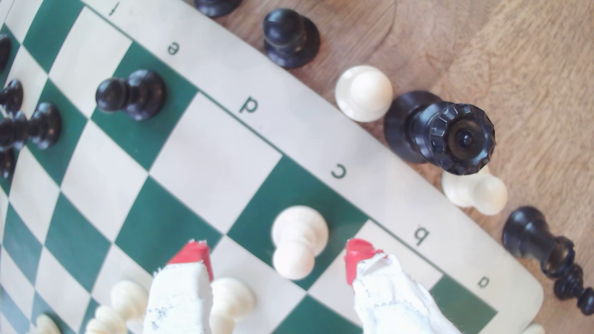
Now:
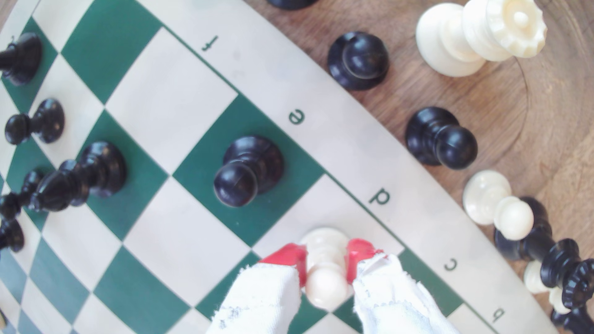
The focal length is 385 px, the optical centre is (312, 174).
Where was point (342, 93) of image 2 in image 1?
[207, 22]
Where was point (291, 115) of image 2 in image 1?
[170, 48]
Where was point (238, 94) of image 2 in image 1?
[132, 41]
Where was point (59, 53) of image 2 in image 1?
[21, 44]
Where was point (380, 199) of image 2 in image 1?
[249, 107]
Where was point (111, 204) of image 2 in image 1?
[51, 154]
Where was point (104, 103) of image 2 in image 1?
[48, 73]
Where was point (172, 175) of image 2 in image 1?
[90, 118]
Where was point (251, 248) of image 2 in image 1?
[148, 172]
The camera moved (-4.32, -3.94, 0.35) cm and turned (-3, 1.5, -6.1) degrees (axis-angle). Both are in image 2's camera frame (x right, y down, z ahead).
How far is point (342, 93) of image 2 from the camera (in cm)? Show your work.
Same point in image 1: (207, 22)
Lens distortion: too large to triangulate
Estimated depth ≈ 11.4 cm
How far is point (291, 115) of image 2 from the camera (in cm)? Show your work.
Same point in image 1: (170, 48)
Lens distortion: too large to triangulate
Estimated depth ≈ 11.6 cm
